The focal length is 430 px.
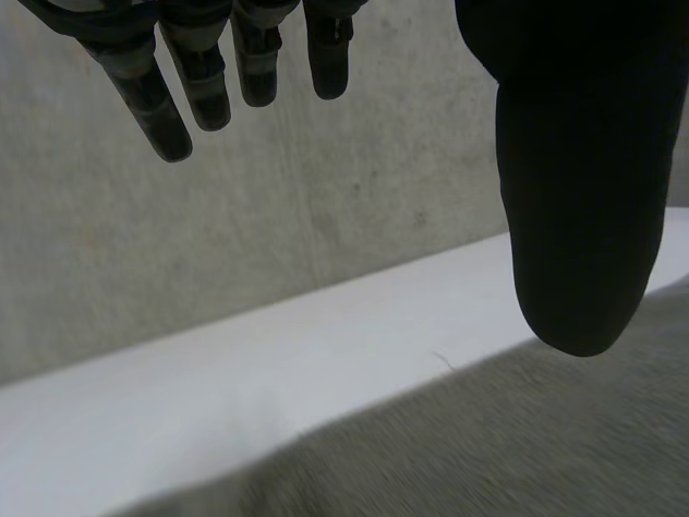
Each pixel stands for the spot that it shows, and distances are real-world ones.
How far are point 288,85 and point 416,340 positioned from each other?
430 mm

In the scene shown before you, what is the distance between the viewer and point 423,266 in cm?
74.5

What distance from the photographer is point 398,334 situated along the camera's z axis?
516 mm

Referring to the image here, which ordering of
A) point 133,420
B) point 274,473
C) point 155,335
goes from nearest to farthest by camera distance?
point 274,473 < point 133,420 < point 155,335

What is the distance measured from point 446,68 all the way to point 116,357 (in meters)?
0.71

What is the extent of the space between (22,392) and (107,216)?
247 millimetres

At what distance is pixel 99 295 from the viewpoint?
59.4cm

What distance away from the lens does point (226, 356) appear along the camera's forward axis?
1.771ft

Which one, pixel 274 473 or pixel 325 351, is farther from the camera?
pixel 325 351

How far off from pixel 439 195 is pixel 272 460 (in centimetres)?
57.3

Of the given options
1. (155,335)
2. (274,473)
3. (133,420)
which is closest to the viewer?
(274,473)

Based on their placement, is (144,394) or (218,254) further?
(218,254)

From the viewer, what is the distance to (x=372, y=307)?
611 millimetres

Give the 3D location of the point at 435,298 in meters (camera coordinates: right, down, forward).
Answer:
(0.129, 0.057, 0.607)

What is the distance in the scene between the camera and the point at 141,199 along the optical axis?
598mm

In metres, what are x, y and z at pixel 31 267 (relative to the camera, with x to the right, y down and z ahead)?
(-0.413, 0.012, 0.559)

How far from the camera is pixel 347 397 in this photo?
0.41 m

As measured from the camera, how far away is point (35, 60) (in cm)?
53.1

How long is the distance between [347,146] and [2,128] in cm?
46.5

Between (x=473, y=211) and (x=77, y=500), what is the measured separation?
0.73 m

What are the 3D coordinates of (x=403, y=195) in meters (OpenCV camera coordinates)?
(0.105, -0.111, 0.759)

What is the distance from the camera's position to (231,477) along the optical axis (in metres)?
0.33

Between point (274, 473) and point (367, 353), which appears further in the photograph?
point (367, 353)
